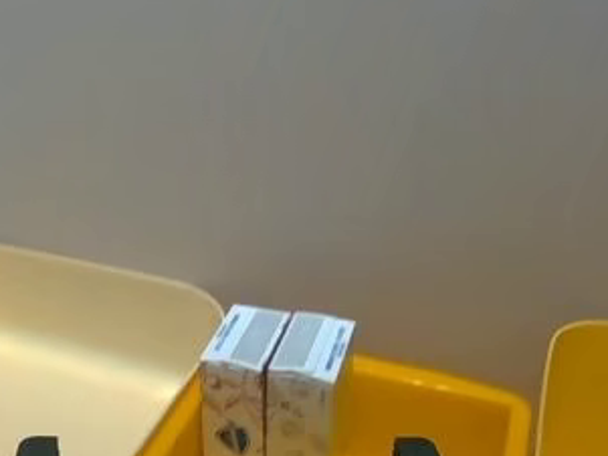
Q1. So how far away from us is the surface at (267, 111) in this picture?
A1. 464 mm.

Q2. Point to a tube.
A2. Tube not found.

Q3. Point to any cartons, then give the depth in millimetres.
A3. (275, 386), 408 mm

